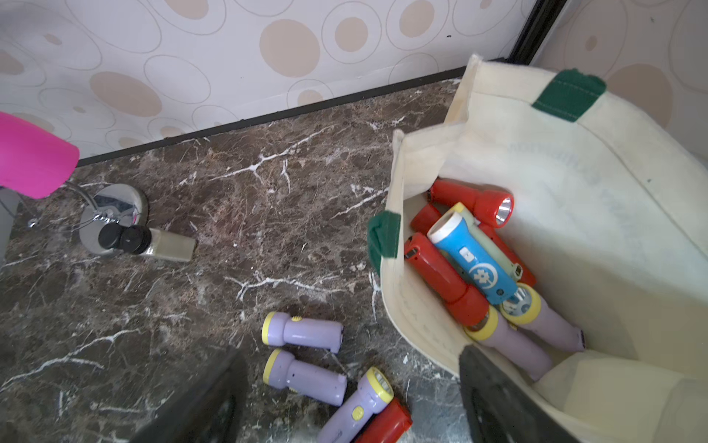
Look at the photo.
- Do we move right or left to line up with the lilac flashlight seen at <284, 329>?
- Left.
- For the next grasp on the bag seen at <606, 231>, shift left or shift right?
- Right.
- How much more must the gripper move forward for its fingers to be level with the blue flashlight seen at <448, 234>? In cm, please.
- Around 20.1 cm.
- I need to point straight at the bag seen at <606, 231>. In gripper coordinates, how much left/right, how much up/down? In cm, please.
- 24.8 cm to the right / 3.1 cm down.
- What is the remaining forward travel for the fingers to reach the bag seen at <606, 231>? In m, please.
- Around 0.153 m.
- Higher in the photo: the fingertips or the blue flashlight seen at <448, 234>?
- The blue flashlight seen at <448, 234>.
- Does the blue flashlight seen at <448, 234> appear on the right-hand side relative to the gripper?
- Yes.
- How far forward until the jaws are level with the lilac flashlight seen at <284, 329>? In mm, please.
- Around 206 mm.
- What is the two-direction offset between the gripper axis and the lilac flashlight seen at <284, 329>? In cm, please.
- 10.7 cm to the left / 22.1 cm down.
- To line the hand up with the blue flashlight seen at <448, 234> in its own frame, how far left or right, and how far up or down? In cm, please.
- 11.5 cm to the right / 6.1 cm down.
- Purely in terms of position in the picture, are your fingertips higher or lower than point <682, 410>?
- Higher.
